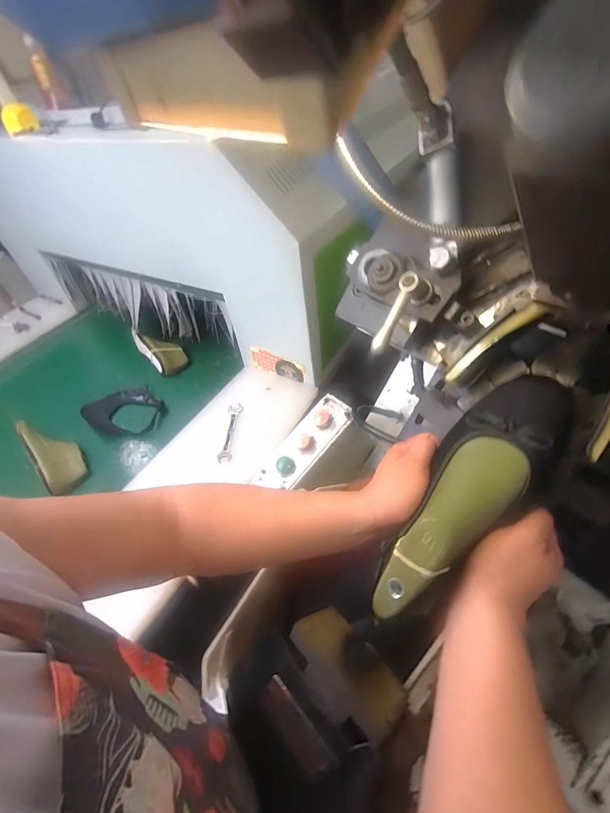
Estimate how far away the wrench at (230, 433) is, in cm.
86.5
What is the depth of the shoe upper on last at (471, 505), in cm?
33.4
